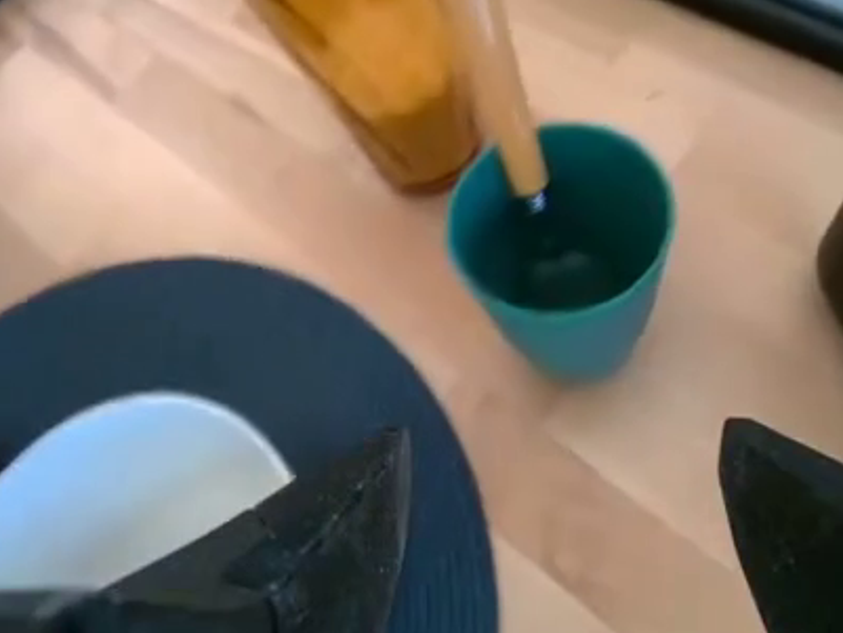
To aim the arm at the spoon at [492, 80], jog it 1 centimeter left and 6 centimeters up.
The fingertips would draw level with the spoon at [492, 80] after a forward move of 15 centimeters.
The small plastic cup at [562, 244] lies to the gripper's right.
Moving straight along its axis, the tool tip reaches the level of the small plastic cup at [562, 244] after 19 centimeters.
